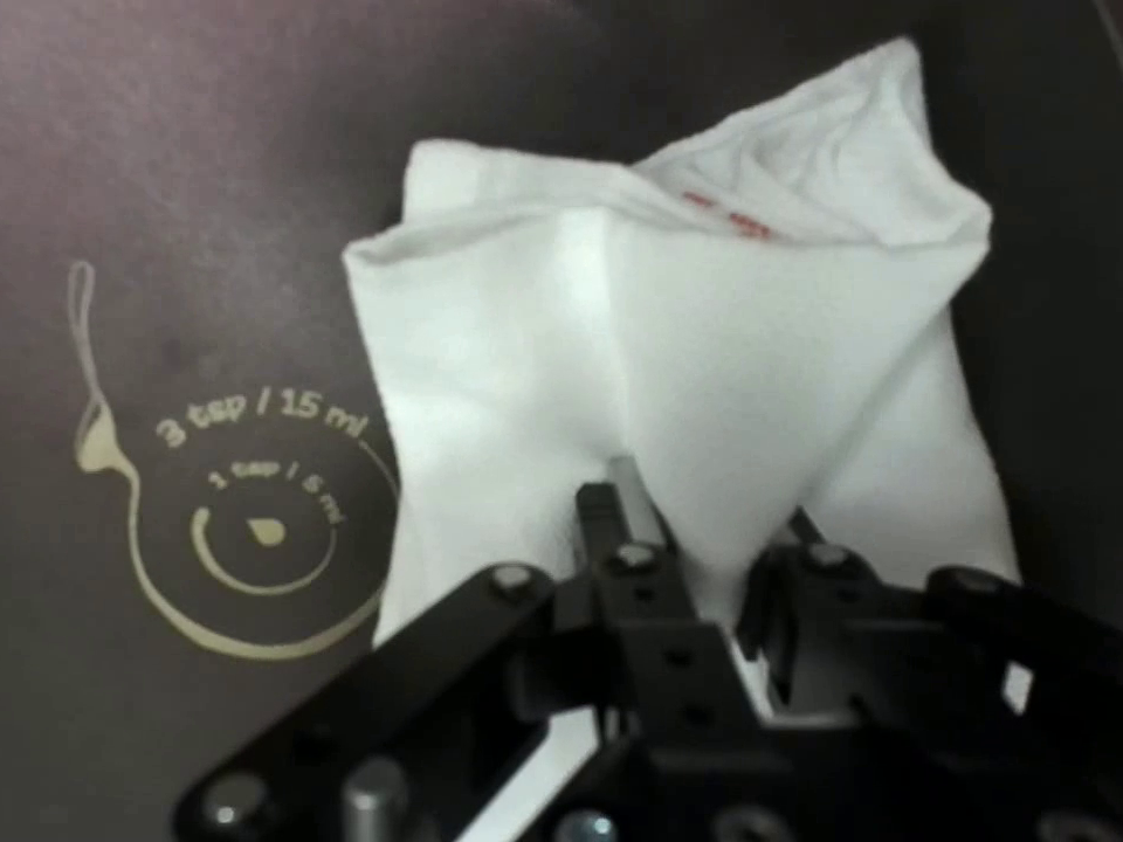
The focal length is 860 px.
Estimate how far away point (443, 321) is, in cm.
15.6
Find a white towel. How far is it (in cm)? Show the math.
Position in the image: (670, 311)
Edges: (373, 369), (947, 319)
Span in pixels = √((947 − 373)² + (369 − 319)²) = 576 px
Physical span ≈ 10.6 cm
Distance from the camera = focal length × physical span ÷ span in pixels = 860 × 10.6 ÷ 576 = 15.8 cm
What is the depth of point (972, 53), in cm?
13.8
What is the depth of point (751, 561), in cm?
13.9
